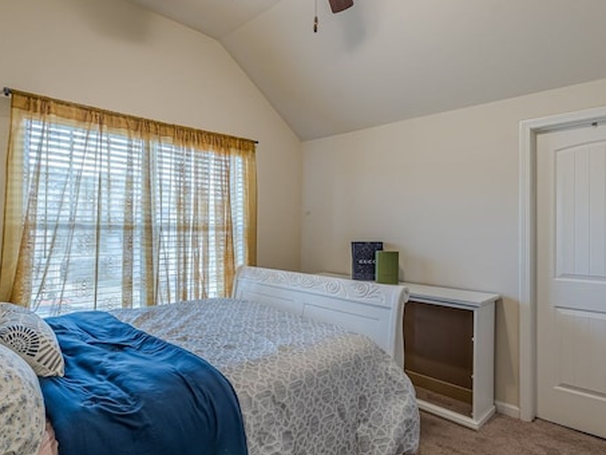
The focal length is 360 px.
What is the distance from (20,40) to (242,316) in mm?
2366

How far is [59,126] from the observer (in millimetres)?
2434

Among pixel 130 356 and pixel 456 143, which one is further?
pixel 456 143

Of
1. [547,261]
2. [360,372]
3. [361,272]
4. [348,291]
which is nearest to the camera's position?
[360,372]

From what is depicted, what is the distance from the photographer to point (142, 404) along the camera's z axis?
1.14 metres

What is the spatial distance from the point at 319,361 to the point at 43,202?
2.12 m

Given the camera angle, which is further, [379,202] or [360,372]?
[379,202]

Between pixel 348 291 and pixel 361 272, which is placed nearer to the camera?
pixel 348 291

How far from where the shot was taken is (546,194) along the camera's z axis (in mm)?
2754

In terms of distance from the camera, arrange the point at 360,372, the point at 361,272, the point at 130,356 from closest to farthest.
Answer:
the point at 130,356 < the point at 360,372 < the point at 361,272

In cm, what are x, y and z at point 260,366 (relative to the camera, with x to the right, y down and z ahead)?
(-19, 59, 153)

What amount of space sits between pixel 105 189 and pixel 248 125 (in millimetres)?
1605

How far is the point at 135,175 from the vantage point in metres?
2.81

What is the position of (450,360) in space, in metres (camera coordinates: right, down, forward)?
(1.15, 1.06, 3.00)

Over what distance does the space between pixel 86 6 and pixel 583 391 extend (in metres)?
4.44

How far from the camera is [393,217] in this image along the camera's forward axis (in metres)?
3.45

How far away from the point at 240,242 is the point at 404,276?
1.57 meters

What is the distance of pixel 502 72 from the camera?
107 inches

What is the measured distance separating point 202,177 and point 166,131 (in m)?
0.50

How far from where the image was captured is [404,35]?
2764mm

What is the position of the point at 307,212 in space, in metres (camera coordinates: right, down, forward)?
(0.03, -0.17, 4.19)

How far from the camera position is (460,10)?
2.49 metres

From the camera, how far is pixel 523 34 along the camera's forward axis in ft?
8.13
